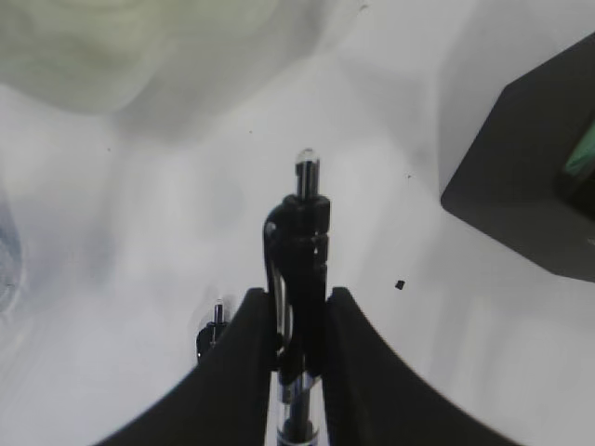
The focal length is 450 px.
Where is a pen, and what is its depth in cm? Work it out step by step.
Location: (302, 242)
Edges: (269, 296), (325, 298)
Span in pixels = sqrt((325 - 269)**2 + (298 - 296)**2) = 56 px
True span ~ 1.3 cm
Distance from the camera = focal length * true span / span in pixels = 450 * 1.3 / 56 = 10.4 cm
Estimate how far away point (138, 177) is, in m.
0.236
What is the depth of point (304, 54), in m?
0.237
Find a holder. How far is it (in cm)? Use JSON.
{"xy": [530, 177], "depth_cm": 15.2}
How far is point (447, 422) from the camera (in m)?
0.064
